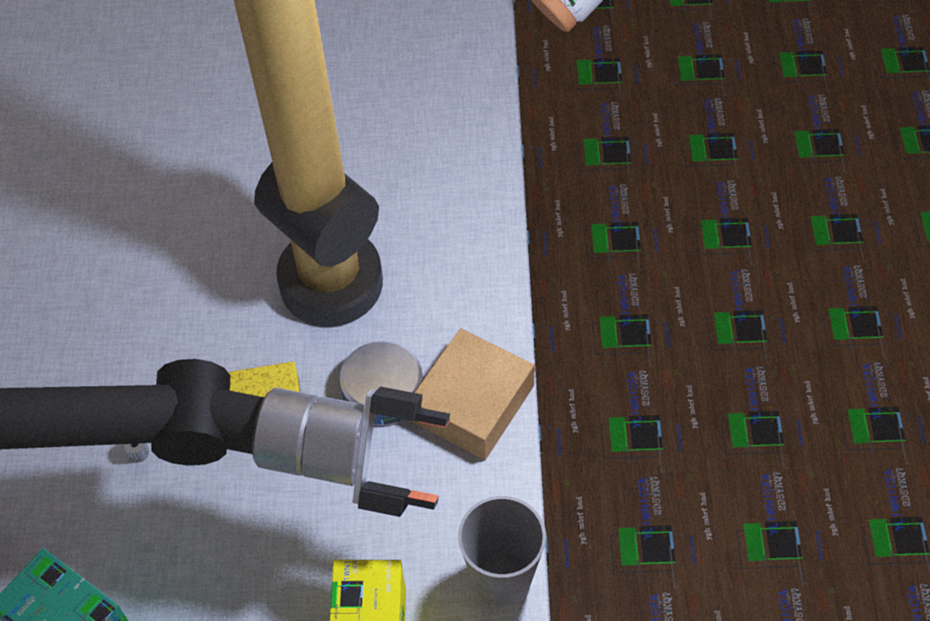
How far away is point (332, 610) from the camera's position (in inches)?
50.48

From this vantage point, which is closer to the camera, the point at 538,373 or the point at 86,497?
the point at 86,497

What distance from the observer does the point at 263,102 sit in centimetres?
127.1

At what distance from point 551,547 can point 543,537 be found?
3.202 feet

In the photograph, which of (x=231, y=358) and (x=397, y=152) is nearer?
(x=231, y=358)

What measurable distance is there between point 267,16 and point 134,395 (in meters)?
0.35

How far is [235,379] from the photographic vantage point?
146.5cm

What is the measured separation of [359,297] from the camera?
4.961 ft

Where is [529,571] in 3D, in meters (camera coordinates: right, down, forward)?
(0.058, 0.233, 1.281)

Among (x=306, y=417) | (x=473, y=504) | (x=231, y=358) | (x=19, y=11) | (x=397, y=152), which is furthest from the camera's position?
(x=19, y=11)

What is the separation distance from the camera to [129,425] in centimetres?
124.1

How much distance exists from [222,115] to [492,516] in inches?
25.21

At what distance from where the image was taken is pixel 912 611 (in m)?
2.17

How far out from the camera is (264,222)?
1611 mm

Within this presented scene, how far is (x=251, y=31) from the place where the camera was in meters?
1.19

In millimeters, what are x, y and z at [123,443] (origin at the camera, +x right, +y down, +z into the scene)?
(-300, 116, 1254)

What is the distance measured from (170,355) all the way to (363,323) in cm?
20.8
